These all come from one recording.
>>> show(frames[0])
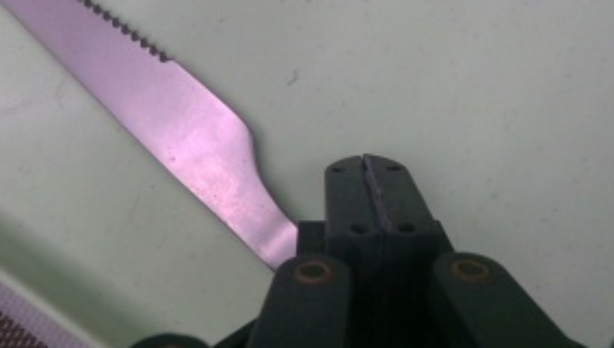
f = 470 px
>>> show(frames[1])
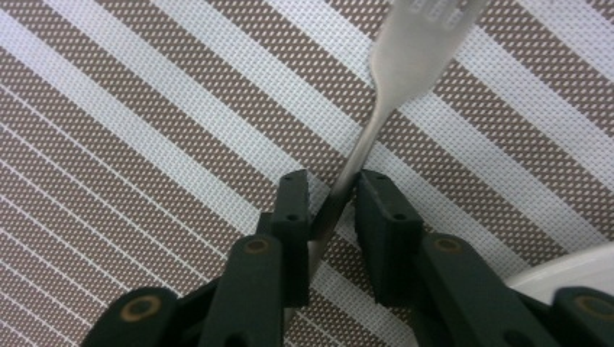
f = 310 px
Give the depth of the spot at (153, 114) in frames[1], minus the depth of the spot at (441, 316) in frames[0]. 4.6 centimetres.
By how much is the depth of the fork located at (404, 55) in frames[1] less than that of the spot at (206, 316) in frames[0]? 3.1 centimetres.
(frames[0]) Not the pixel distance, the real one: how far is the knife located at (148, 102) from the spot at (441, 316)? 8.7 centimetres.
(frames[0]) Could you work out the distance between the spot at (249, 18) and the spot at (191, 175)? 4.2 centimetres.
